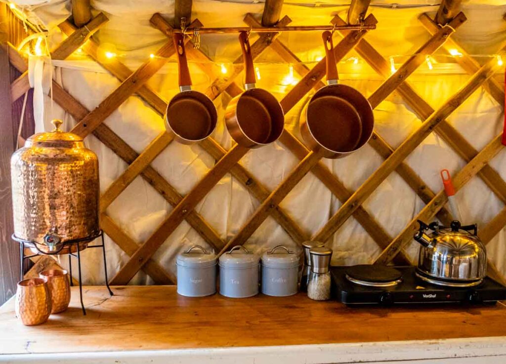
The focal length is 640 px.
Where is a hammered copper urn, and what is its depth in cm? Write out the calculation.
Location: (55, 192)
Edges: (53, 120), (57, 253)
Span in pixels = sqrt((57 - 53)^2 + (253 - 120)^2) = 133 px
Physical span: about 33.3 cm
Depth = focal length * physical span / span in pixels = 640 * 33.3 / 133 = 160.2 cm
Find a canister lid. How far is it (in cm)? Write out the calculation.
Location: (55, 138)
Edges: (26, 140), (82, 138)
Span in pixels = sqrt((82 - 26)^2 + (140 - 138)^2) = 56 px
Physical span: about 14.2 cm
Depth = focal length * physical span / span in pixels = 640 * 14.2 / 56 = 162.3 cm
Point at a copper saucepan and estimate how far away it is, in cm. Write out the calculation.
Location: (336, 113)
Edges: (330, 32), (339, 157)
Span in pixels = sqrt((339 - 330)^2 + (157 - 32)^2) = 125 px
Physical span: about 37.1 cm
Depth = focal length * physical span / span in pixels = 640 * 37.1 / 125 = 190.0 cm
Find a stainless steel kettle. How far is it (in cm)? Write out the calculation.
Location: (450, 254)
Edges: (414, 236), (485, 272)
Span in pixels = sqrt((485 - 414)^2 + (272 - 236)^2) = 80 px
Physical span: about 22.7 cm
Depth = focal length * physical span / span in pixels = 640 * 22.7 / 80 = 181.6 cm
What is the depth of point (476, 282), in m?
1.800
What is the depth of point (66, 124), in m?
1.860
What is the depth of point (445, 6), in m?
1.829
